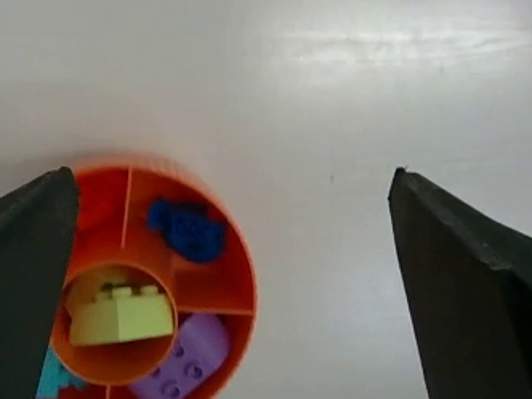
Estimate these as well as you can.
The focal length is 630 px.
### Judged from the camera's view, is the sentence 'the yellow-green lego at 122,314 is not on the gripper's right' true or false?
true

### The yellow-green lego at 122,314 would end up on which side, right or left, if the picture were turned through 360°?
left

